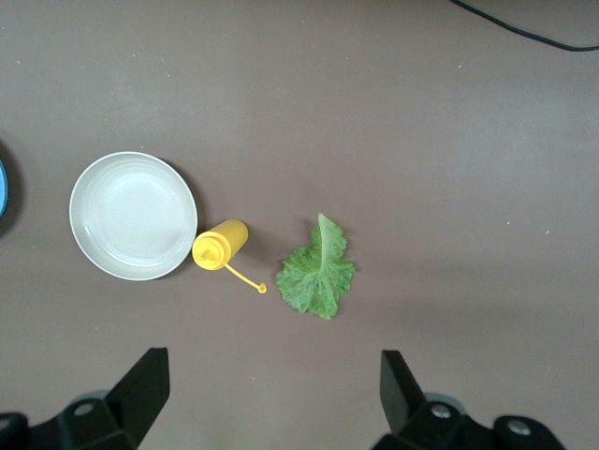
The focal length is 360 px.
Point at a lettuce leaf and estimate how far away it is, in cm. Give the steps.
Pixel: (318, 272)
Endpoints: (294, 309), (344, 237)
Apparent span = sqrt((344 - 294)^2 + (309 - 237)^2) = 88 px
Real span: about 14.3 cm
Distance from the camera = focal length * real span / apparent span = 360 * 14.3 / 88 = 58.5 cm
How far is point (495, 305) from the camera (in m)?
0.581
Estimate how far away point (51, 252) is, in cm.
59.0
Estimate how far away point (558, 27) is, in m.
0.516
